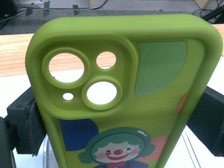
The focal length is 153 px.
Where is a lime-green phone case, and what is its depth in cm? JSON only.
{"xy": [119, 70], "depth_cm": 6.2}
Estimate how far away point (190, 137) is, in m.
0.186
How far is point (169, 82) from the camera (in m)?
0.068
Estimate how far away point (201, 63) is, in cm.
6.4
